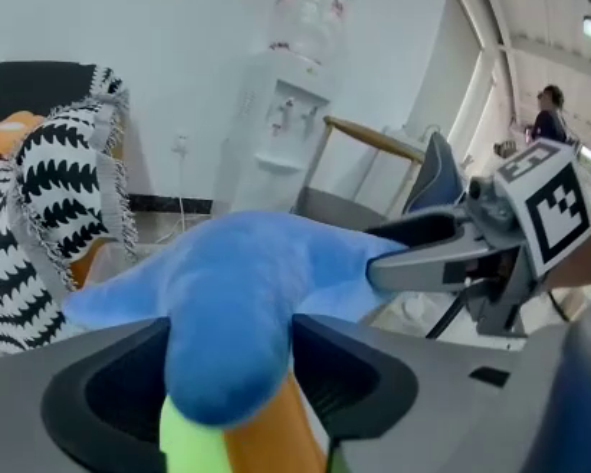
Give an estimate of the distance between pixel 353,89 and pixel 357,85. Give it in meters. That's roughly 0.043 meters.
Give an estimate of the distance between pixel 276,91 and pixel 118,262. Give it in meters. That's roughly 0.708 meters.
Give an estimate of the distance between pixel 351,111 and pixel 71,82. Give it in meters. That's roughly 1.372 meters.
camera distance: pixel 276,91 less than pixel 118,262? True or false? False.
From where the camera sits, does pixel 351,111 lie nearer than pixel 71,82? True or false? False.
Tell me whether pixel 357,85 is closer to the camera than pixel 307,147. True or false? False.
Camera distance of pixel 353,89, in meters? Roughly 1.093 meters.
